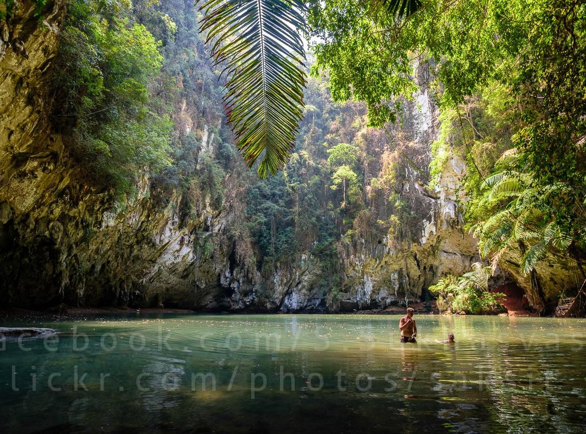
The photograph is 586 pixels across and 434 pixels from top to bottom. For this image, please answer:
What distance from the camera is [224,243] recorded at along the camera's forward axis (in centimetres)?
2509

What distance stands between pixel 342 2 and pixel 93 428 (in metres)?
5.69

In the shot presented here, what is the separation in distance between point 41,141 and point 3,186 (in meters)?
1.77

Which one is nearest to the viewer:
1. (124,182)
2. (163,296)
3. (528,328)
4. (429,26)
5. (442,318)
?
(429,26)

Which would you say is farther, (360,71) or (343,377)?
(360,71)

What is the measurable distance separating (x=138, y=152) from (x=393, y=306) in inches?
821

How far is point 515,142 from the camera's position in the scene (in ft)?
14.2

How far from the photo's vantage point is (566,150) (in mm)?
3854

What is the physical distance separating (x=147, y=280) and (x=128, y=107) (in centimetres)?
1231

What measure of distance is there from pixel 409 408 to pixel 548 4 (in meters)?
4.32

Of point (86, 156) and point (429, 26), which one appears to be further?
point (86, 156)

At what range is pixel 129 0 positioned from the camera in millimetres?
14297

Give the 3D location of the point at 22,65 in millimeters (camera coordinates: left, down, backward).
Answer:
(5490, -3073, -7289)

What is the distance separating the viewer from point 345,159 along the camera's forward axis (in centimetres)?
2880

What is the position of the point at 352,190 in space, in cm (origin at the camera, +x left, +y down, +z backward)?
(-465, -208, -2812)

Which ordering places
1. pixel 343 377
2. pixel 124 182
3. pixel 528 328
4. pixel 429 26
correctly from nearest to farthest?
pixel 343 377, pixel 429 26, pixel 528 328, pixel 124 182

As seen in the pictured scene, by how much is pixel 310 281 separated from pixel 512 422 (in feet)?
84.4

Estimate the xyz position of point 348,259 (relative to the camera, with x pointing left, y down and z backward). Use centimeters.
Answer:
(-414, 322, -2697)

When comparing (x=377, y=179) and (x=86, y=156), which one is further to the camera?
(x=377, y=179)

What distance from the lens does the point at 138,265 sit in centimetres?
2089

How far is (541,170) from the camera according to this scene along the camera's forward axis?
3.97m

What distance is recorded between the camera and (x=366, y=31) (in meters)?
5.20

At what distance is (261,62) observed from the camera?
2562mm
